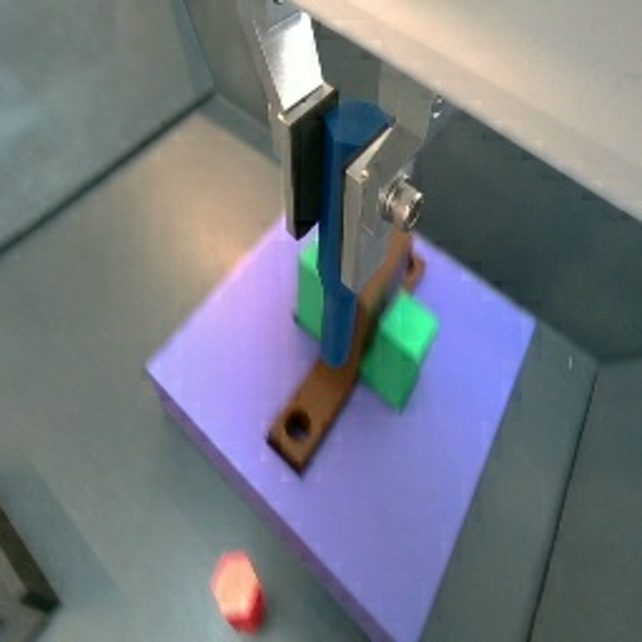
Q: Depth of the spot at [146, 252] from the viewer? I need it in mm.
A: 416
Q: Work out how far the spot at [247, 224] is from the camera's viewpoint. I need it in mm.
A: 443
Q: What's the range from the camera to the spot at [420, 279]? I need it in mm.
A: 350
